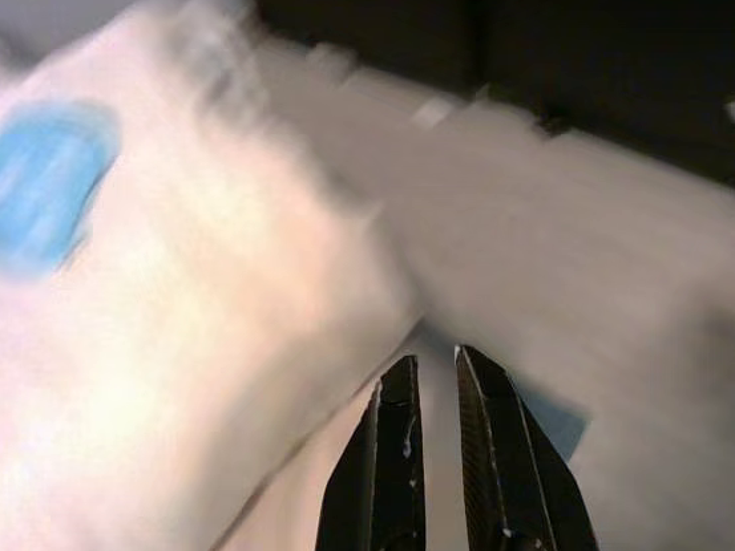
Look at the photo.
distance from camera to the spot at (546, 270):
76.8 centimeters
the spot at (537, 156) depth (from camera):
83.6 centimeters
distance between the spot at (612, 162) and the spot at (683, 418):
37.9 centimeters
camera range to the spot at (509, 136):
86.4 centimeters
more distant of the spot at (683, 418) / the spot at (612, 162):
The spot at (612, 162)
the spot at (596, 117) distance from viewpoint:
78.1 centimeters
